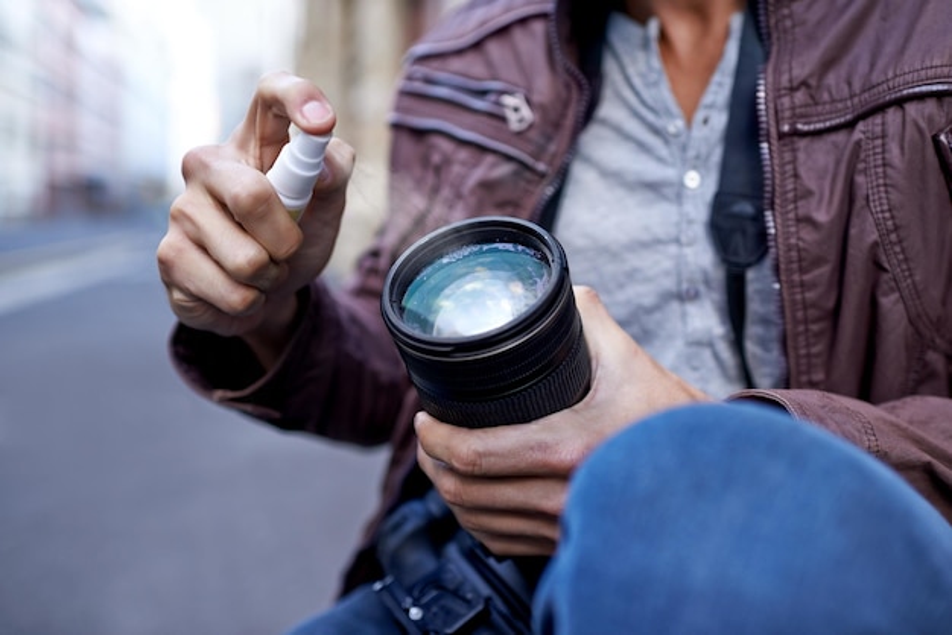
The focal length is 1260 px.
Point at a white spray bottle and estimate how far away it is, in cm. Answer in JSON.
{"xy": [298, 170], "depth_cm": 64.1}
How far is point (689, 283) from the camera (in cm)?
79.5
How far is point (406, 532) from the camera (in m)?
0.727
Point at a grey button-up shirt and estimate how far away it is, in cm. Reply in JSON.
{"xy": [662, 217], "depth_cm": 80.7}
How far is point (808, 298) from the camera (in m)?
0.721
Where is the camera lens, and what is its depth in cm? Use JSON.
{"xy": [488, 322], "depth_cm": 59.5}
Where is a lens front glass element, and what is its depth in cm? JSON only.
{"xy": [475, 289], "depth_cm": 61.6}
